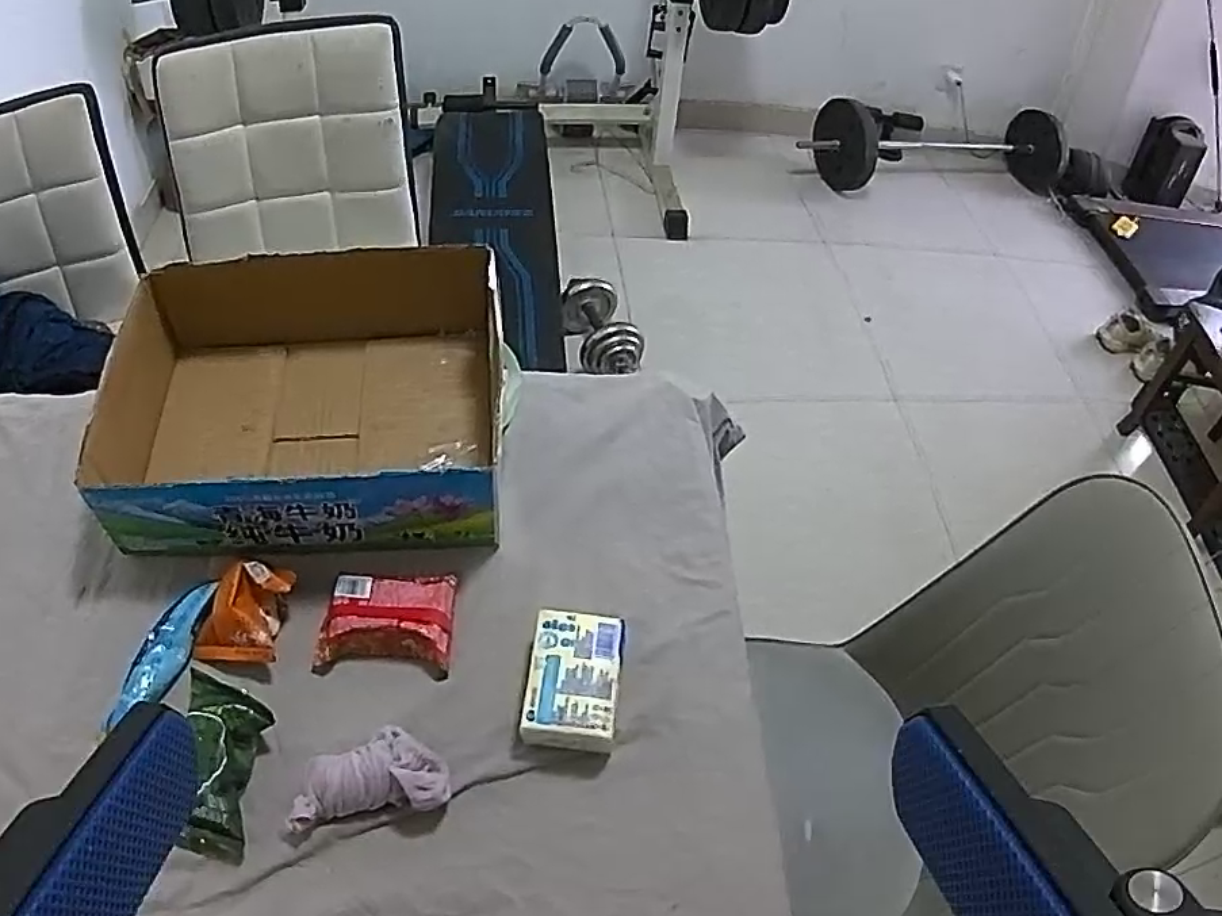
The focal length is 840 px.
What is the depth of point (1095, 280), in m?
2.199
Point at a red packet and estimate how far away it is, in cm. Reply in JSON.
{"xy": [390, 619], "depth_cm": 62.1}
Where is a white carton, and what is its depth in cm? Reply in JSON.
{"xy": [575, 683], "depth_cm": 57.7}
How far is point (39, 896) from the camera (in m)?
0.074
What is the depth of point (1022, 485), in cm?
167.9
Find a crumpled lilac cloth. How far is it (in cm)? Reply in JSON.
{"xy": [372, 778], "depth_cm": 53.1}
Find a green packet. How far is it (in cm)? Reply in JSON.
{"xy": [221, 758], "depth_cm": 52.9}
